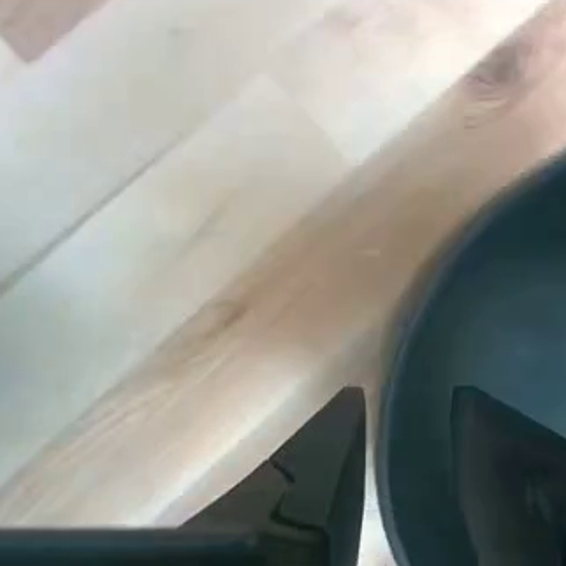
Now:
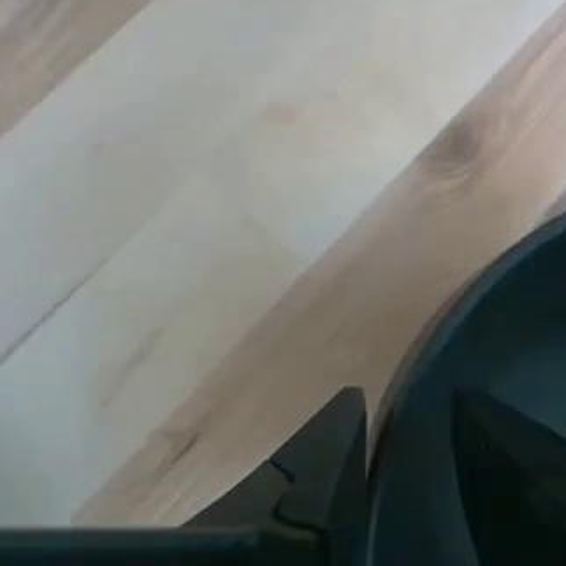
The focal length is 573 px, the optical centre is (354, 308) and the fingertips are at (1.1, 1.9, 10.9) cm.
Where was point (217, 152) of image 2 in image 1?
[282, 51]
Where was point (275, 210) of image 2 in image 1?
[329, 112]
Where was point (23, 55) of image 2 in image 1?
out of view
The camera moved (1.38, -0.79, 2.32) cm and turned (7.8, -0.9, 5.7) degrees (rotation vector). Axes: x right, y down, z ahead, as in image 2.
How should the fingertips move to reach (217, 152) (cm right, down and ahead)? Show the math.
Same point in image 1: (282, 51)
Lens distortion: small
With the camera's turn undone = (282, 51) rotated by (-7.8, 0.9, -5.7) degrees = (274, 148)
Parallax in x = 274 - 217 = 57 px
Pixels from centre = 274 - 354 = -80 px
Depth = (focal length * move right - pixels from centre * move ahead) / parallax = (573 * 1.38 - (-80) * 2.32) / 57 = (790.74 - (-185.6)) / 57 = 976.34 / 57 = 17.1 cm
Right of the camera = (x - centre x) * depth / focal length = (217 - 354) * 17.1 / 573 = -4.1 cm
Down from the camera = (y - centre y) * depth / focal length = (152 - 308) * 17.1 / 573 = -4.7 cm
Offset = (right, down, depth) - fingertips = (-4.1, -4.7, 17.1) - (1.1, 1.9, 10.9) = (-5.2, -6.6, 6.2) cm
Between the fingers? no
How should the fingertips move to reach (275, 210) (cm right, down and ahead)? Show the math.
Same point in image 1: (329, 112)
Lens distortion: small
With the camera's turn undone = (329, 112) rotated by (-7.8, 0.9, -5.7) degrees = (324, 199)
Parallax in x = 324 - 275 = 49 px
Pixels from centre = 324 - 354 = -30 px
Depth = (focal length * move right - pixels from centre * move ahead) / parallax = (573 * 1.38 - (-30) * 2.32) / 49 = (790.74 - (-69.6)) / 49 = 860.34 / 49 = 17.6 cm
Right of the camera = (x - centre x) * depth / focal length = (275 - 354) * 17.6 / 573 = -2.4 cm
Down from the camera = (y - centre y) * depth / focal length = (210 - 308) * 17.6 / 573 = -3.0 cm
Offset = (right, down, depth) - fingertips = (-2.4, -3.0, 17.6) - (1.1, 1.9, 10.9) = (-3.5, -4.9, 6.7) cm
Between the fingers? no
